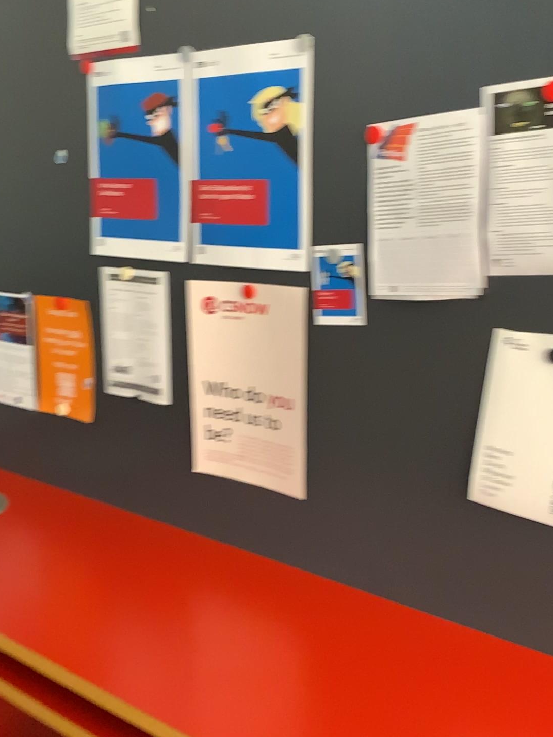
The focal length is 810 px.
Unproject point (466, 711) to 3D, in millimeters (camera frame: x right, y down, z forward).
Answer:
(276, 498, 1205)

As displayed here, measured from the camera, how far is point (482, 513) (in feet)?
4.52

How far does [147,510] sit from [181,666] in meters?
0.59

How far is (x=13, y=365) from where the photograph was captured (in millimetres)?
2111

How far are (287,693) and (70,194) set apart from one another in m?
1.19

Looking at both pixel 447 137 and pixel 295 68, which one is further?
pixel 295 68

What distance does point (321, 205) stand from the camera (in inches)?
57.7

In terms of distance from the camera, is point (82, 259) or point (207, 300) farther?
point (82, 259)

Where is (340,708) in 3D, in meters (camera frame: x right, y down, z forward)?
(0.09, 0.50, 1.21)

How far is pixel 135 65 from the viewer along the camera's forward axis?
167 centimetres

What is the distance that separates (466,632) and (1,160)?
1.51 metres

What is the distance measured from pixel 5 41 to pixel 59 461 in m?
1.02

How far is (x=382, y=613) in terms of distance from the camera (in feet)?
4.89

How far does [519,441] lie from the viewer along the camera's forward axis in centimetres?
131

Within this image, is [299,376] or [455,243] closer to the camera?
[455,243]

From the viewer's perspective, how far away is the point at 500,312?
130 cm

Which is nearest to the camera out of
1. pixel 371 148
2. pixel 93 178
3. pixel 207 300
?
pixel 371 148

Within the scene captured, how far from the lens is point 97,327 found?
6.18 feet

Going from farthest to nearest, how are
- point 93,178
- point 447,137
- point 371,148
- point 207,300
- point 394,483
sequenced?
point 93,178
point 207,300
point 394,483
point 371,148
point 447,137

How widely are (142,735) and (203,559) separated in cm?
45

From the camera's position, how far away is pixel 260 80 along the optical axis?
1.49 metres

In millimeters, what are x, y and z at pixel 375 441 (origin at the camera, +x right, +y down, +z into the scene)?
(180, 133, 1488)

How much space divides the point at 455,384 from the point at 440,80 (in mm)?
502
